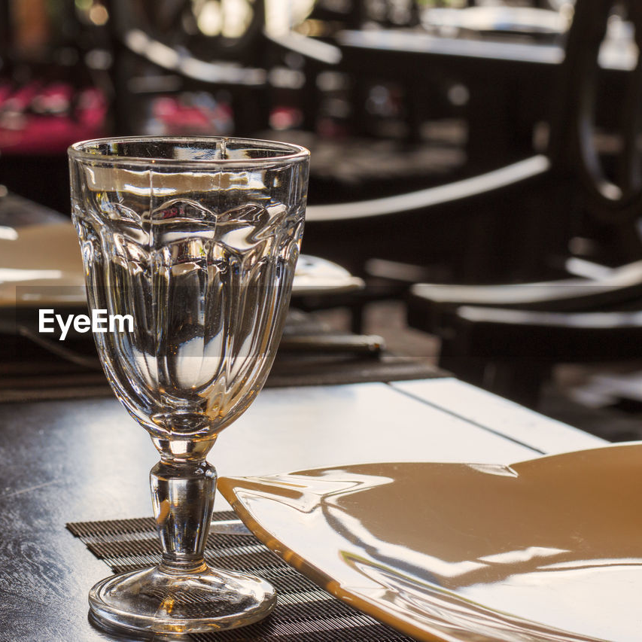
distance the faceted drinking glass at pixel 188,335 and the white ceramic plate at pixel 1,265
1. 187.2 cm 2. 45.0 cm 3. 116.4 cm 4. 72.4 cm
2

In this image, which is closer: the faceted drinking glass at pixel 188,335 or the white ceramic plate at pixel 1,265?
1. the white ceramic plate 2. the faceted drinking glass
2

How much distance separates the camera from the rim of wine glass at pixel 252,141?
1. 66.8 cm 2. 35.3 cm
1

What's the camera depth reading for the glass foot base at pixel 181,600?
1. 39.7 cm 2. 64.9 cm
2

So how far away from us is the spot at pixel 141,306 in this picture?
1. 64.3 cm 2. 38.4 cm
1

